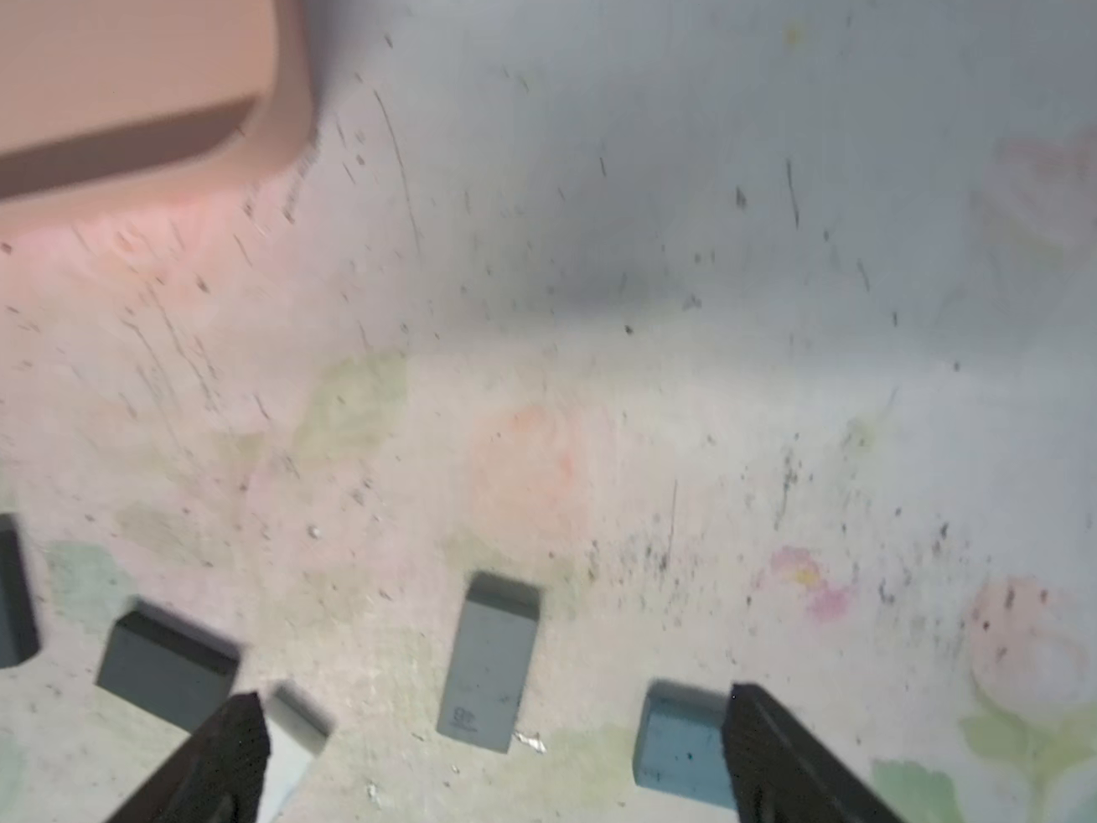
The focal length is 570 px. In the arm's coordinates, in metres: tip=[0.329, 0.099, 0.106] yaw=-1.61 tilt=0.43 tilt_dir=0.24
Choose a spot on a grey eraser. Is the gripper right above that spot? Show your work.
Grey eraser: pixel (486, 666)
Where the gripper would land: (517, 536)
Error right in the picture ~ -0.010 m
Error up in the picture ~ -0.038 m
Picture right, in the arm's axes = (cos(yaw), sin(yaw)) = (cos(-1.61), sin(-1.61)) = (-0.039, -0.999)
Picture up, in the arm's axes = (-sin(yaw), cos(yaw)) = (0.999, -0.039)
Move = error right * picture right + error up * picture up = -0.010 * (-0.039, -0.999) + (-0.038) * (0.999, -0.039) = (-0.038, 0.011) m
Target = tip + move = (0.329, 0.099) + (-0.038, 0.011) = (0.291, 0.110) m
Distance to move = sqrt((-0.038)**2 + 0.011**2) = 0.040 m
Lined up (within 0.02 m)? 0.040 >= 0.02, so no
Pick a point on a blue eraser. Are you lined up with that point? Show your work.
Blue eraser: pixel (683, 749)
Where the gripper would land: (517, 536)
Error right in the picture ~ 0.053 m
Error up in the picture ~ -0.060 m
Picture right, in the arm's axes = (cos(yaw), sin(yaw)) = (cos(-1.61), sin(-1.61)) = (-0.039, -0.999)
Picture up, in the arm's axes = (-sin(yaw), cos(yaw)) = (0.999, -0.039)
Move = error right * picture right + error up * picture up = 0.053 * (-0.039, -0.999) + (-0.060) * (0.999, -0.039) = (-0.062, -0.051) m
Target = tip + move = (0.329, 0.099) + (-0.062, -0.051) = (0.267, 0.048) m
Distance to move = sqrt((-0.062)**2 + (-0.051)**2) = 0.080 m
Lined up (within 0.02 m)? 0.080 >= 0.02, so no
